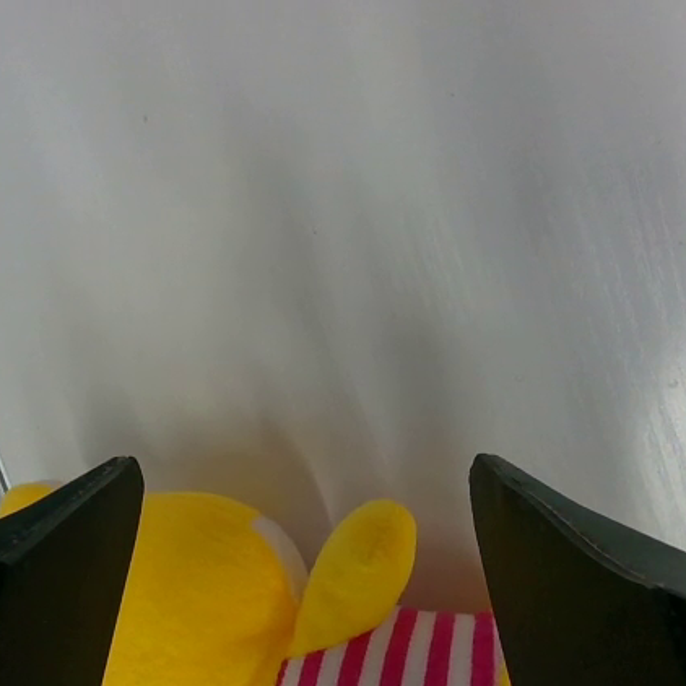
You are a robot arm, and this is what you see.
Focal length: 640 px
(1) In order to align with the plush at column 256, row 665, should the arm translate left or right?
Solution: Left.
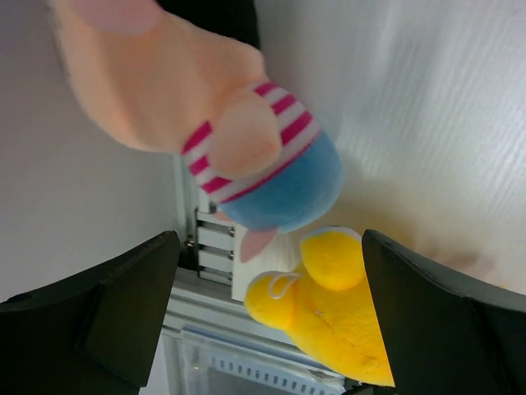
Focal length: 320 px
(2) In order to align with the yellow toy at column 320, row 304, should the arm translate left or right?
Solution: Right.
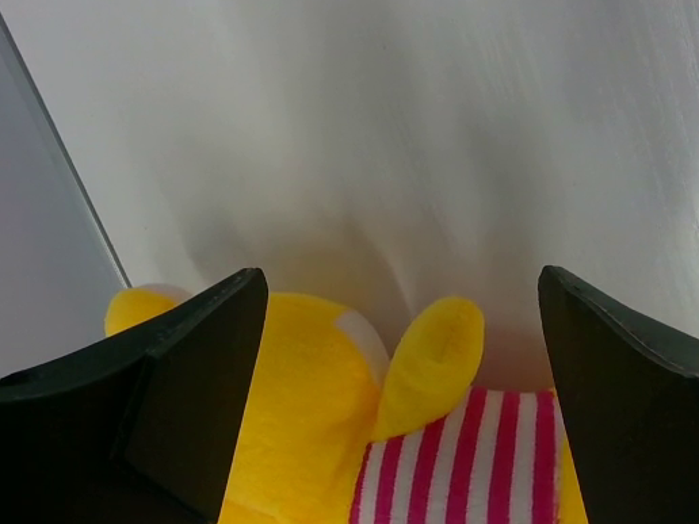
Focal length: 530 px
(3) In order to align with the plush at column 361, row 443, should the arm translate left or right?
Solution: Left.
